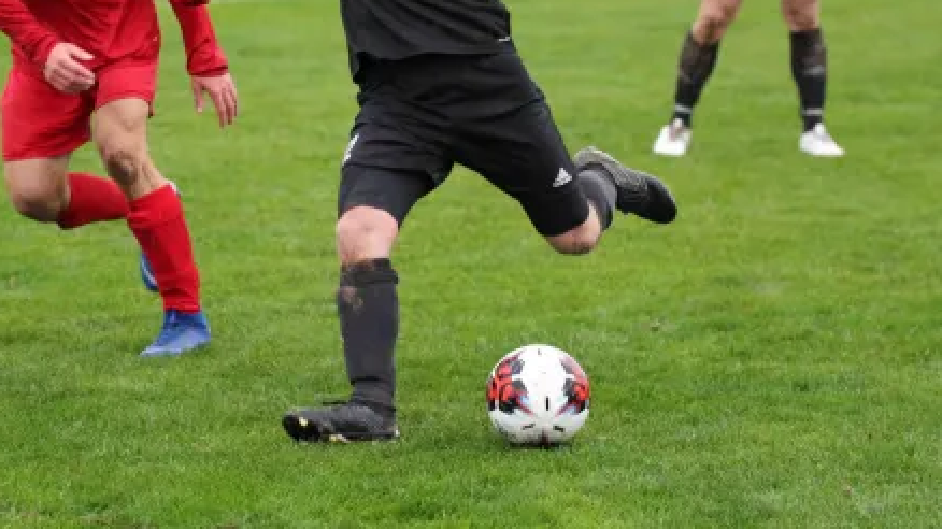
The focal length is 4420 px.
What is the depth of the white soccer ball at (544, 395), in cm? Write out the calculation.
Endpoints: (485, 395), (591, 395)
Actual size ~ 29.5 cm
Apparent size = 591 - 485 = 106 px
Depth = focal length * actual size / apparent size = 4420 * 29.5 / 106 = 1230.1 cm
